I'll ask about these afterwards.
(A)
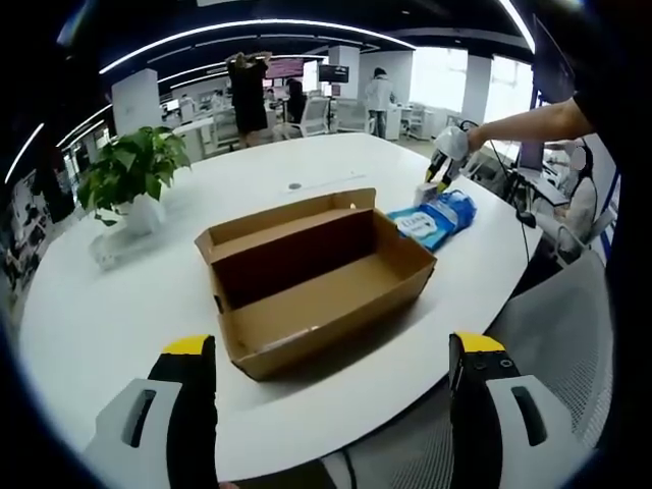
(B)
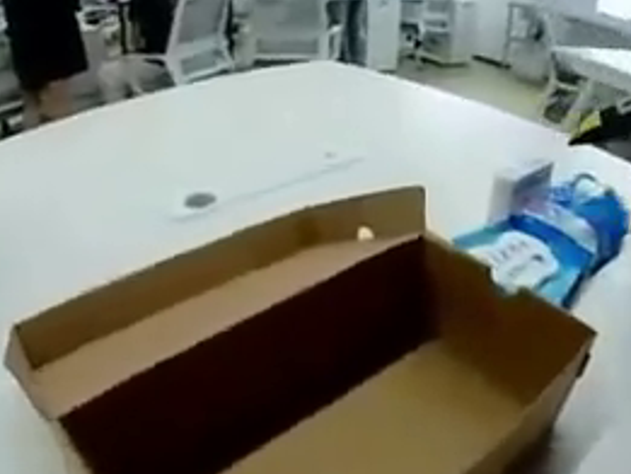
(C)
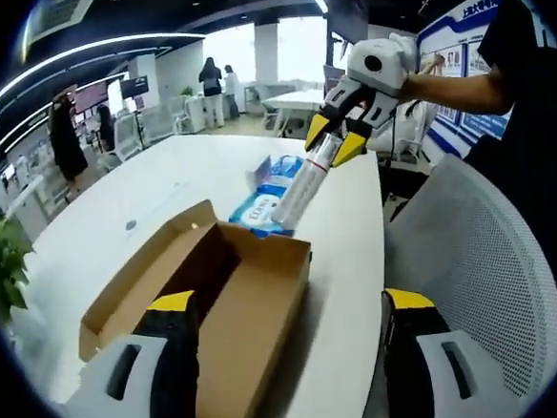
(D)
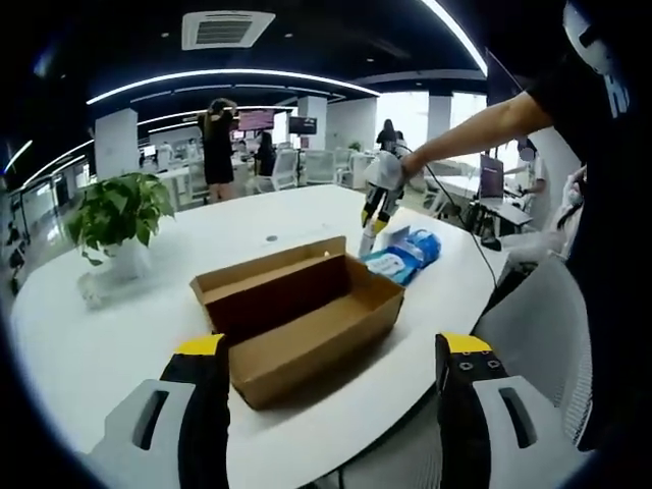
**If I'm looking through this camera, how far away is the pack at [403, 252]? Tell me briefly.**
The pack at [403, 252] sits about 56.4 cm away.

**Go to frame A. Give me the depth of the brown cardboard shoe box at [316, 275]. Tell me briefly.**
About 37.1 cm from the camera.

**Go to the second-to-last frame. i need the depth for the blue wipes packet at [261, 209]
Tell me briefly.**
Close to 42.0 cm.

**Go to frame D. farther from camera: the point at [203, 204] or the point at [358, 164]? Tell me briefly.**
Farther: the point at [358, 164]

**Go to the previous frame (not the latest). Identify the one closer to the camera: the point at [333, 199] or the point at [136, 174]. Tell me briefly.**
It's the point at [333, 199].

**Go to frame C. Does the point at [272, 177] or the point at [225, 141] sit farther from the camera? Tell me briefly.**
The more distant is the point at [225, 141].

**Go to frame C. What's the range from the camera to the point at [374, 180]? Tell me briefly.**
56.7 cm or so.

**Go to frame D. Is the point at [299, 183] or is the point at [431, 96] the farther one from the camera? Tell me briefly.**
The point at [431, 96] is more distant.

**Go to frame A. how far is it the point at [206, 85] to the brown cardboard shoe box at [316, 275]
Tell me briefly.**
I get 668.7 cm.

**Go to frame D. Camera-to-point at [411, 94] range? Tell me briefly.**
Its depth is about 448.2 cm.

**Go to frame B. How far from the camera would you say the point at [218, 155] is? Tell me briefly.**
The point at [218, 155] sits about 75.0 cm away.

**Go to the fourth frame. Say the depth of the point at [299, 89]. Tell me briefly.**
Roughly 514.4 cm from the viewpoint.

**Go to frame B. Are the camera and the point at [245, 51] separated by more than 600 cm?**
no

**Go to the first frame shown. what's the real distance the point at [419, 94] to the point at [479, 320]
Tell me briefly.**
That's roughly 601.8 cm.

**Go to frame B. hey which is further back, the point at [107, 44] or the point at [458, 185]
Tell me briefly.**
The point at [107, 44], I'd say.

